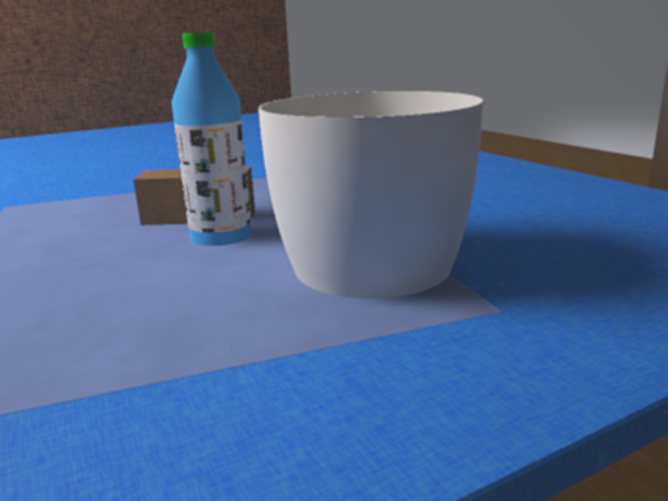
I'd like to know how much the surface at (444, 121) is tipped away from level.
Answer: Around 89°.
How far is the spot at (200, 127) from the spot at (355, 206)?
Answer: Around 8.6 in.
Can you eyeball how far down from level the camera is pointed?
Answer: Around 21°.
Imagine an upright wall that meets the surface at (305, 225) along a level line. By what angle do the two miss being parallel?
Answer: Around 9°.
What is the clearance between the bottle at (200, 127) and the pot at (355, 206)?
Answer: Around 2.5 in.
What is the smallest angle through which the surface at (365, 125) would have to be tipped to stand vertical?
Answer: Around 0°.
